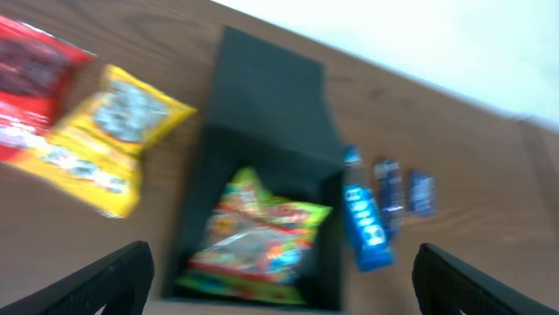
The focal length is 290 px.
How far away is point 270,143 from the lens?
1.139 ft

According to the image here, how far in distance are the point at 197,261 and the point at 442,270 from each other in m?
0.30

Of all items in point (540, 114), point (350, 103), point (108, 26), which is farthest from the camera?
point (540, 114)

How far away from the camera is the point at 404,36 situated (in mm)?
573

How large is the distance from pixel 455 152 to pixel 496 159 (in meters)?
0.15

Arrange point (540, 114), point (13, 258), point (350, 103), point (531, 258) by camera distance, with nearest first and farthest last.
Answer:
1. point (13, 258)
2. point (350, 103)
3. point (531, 258)
4. point (540, 114)

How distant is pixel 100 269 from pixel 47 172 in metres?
0.29

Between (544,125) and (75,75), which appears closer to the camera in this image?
(75,75)

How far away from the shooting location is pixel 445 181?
0.57 metres

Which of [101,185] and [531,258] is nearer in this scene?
[101,185]

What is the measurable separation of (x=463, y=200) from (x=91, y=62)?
0.69m

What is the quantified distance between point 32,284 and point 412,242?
20.24 inches

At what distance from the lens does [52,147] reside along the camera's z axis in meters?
0.30

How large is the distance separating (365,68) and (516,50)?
1.064 feet

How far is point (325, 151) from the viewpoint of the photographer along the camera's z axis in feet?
1.25

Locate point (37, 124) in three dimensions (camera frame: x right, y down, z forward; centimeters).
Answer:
(-26.0, -3.6, 30.4)

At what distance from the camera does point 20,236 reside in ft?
0.94

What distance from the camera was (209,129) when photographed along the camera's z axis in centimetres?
32.6

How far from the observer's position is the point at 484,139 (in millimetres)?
688

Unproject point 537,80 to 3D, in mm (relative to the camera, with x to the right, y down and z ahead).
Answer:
(619, -185, 674)

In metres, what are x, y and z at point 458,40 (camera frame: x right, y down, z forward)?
(0.369, -0.241, 0.579)

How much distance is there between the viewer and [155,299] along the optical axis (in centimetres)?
31.2

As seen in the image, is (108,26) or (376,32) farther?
(376,32)
